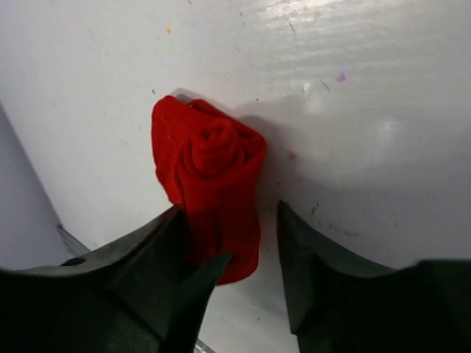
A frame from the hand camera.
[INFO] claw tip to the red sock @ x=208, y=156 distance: 4.1cm.
